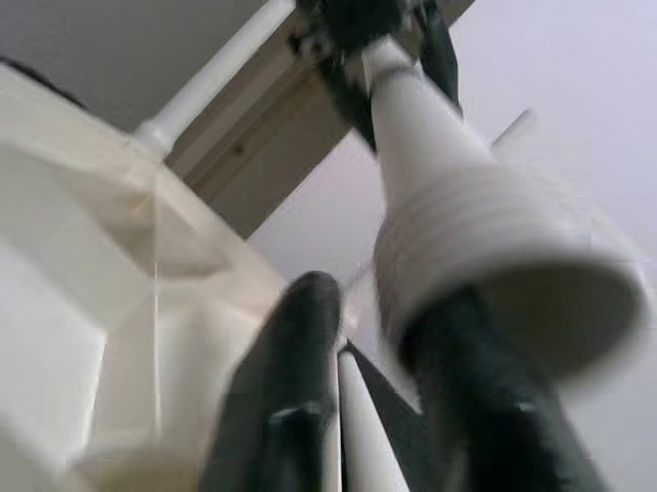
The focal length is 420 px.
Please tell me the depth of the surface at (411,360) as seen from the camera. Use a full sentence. The surface at (411,360) appears at a camera distance of 6.9 centimeters.
